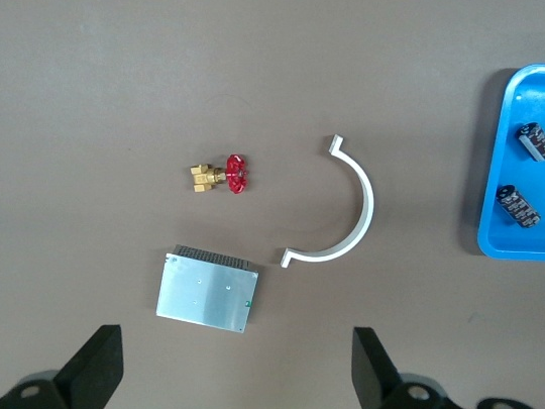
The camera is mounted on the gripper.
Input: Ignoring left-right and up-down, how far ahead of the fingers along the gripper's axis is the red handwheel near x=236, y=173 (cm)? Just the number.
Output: 35.1
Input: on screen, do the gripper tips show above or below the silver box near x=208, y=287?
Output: below
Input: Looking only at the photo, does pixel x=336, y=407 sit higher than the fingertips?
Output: no
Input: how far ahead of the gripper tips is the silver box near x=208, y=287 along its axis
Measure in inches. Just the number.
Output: 14.8
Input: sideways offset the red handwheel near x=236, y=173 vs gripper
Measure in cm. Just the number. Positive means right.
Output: -2.3
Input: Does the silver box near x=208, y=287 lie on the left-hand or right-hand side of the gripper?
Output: left
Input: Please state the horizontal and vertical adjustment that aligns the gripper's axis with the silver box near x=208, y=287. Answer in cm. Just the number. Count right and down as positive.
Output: [-6.5, 9.3]
